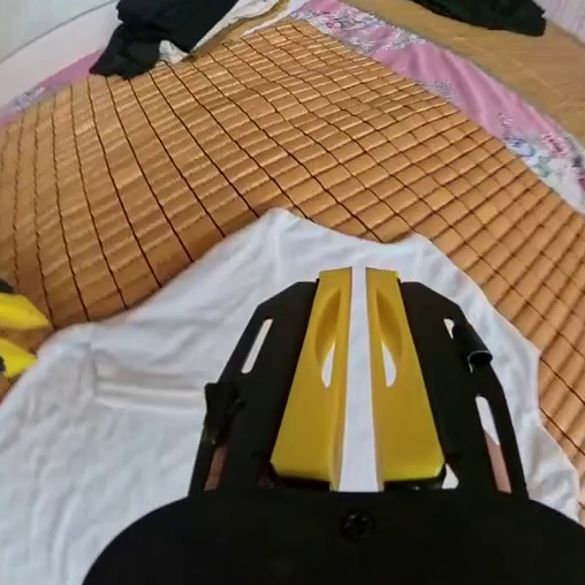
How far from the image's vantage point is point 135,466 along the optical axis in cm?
25.1

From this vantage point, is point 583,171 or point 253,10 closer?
point 583,171

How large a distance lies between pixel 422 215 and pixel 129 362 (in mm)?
352

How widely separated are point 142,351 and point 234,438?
257mm

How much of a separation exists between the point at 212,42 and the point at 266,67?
0.530ft

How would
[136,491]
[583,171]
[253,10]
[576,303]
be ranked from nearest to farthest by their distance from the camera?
[136,491], [576,303], [583,171], [253,10]

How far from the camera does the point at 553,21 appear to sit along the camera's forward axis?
30.07 inches

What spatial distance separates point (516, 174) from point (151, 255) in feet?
1.681

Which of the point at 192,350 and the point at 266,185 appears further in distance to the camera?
the point at 266,185

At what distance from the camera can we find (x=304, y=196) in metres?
0.374

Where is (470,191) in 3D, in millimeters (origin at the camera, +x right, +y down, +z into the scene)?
(234, -133, 372)

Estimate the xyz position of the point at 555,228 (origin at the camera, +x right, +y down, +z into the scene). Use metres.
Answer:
(0.362, -0.085, 0.345)

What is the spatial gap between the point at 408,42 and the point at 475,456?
0.826m

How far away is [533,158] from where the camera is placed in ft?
1.322

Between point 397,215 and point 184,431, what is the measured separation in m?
0.316

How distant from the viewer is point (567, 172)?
39.0cm

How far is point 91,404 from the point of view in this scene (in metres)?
0.262

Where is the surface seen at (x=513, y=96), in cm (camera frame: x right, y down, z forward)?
(43.8, -40.3, 48.0)

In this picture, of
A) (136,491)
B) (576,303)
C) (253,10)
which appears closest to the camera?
(136,491)

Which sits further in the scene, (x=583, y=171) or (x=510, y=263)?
(x=583, y=171)

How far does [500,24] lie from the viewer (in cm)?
64.4

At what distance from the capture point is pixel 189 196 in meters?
0.387

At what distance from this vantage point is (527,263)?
326mm
